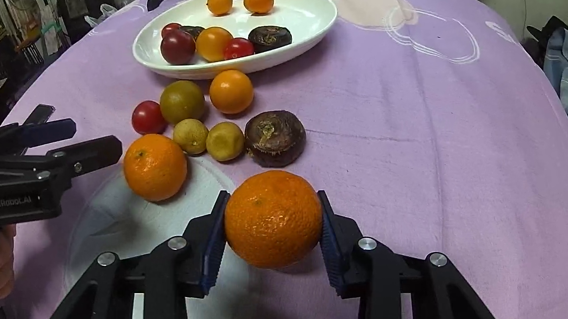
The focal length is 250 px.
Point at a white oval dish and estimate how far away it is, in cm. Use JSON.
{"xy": [311, 22], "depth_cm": 28.6}
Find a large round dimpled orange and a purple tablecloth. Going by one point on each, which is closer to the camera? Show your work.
Large round dimpled orange: at (272, 218), depth ≈ 8.8 cm
Purple tablecloth: at (411, 123), depth ≈ 17.7 cm
Depths: 8.8 < 17.7
Answer: large round dimpled orange
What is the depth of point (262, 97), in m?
0.21
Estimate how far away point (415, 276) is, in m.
0.06
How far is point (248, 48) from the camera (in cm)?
21.0
